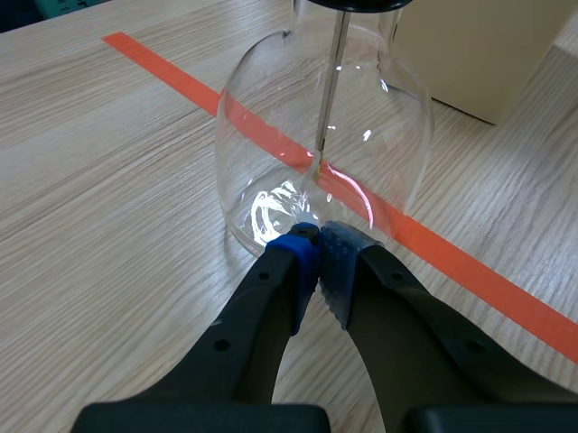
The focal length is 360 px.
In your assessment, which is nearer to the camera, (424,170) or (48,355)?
(48,355)

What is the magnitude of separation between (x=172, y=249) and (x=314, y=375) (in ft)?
0.30

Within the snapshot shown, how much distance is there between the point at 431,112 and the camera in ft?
0.84

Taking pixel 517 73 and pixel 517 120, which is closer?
pixel 517 73

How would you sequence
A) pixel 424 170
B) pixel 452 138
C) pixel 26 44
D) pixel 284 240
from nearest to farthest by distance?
pixel 284 240
pixel 424 170
pixel 452 138
pixel 26 44

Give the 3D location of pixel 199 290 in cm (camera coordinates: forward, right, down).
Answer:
(16.7, -4.4, 3.1)

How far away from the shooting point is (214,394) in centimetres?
5.6

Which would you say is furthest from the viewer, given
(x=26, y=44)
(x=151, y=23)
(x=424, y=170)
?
(x=151, y=23)

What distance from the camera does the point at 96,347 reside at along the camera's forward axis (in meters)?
0.15

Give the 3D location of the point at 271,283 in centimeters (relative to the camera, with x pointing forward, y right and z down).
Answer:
(8.9, -0.5, 1.5)

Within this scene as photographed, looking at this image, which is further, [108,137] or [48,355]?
[108,137]

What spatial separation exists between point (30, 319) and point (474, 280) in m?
0.21

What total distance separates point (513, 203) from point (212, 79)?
0.22 meters

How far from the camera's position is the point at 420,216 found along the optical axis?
0.20 metres

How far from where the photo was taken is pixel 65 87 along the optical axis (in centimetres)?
25.4

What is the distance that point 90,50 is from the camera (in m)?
0.28

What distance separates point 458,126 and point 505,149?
0.03 m

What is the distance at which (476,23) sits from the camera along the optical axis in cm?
22.1

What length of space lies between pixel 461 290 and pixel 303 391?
0.09 metres

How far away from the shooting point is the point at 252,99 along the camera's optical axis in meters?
0.13

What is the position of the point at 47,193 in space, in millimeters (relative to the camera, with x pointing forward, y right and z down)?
(195, -136, -17)

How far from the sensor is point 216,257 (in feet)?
0.58

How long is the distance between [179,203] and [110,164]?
0.05 meters
